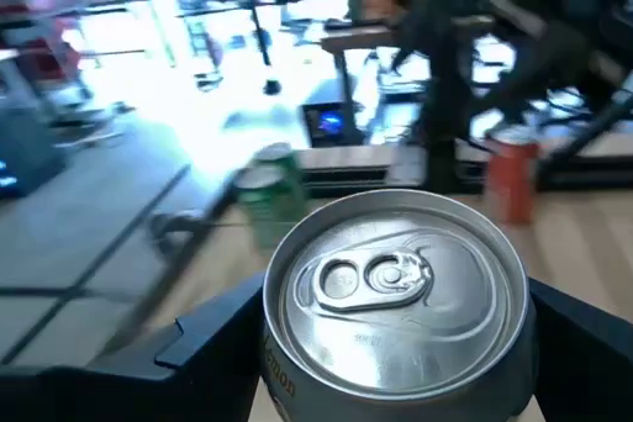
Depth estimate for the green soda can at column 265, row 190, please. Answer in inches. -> Roughly 19 in from the viewpoint.
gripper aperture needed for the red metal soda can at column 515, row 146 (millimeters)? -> I'd estimate 56 mm.
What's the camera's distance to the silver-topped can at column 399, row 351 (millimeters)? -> 69 mm.
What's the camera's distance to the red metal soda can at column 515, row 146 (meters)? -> Estimated at 0.49 m.
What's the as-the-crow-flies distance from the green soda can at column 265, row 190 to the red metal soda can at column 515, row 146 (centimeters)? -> The distance is about 31 cm.
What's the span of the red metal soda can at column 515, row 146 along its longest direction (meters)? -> I'd say 0.13 m.
